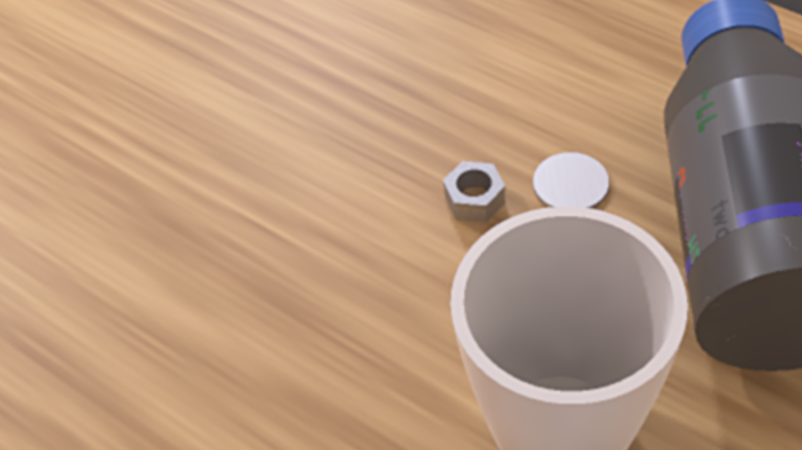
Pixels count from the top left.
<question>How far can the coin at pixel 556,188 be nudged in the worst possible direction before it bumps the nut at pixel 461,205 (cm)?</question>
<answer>1.0 centimeters</answer>
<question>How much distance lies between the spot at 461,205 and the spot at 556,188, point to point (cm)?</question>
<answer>3.0 centimeters</answer>
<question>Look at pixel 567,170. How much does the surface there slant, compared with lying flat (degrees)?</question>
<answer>0 degrees</answer>
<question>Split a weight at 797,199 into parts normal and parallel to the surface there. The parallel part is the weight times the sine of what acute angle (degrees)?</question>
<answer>1 degree</answer>
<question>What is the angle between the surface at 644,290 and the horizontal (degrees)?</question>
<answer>84 degrees</answer>
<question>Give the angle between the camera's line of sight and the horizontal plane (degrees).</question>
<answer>52 degrees</answer>
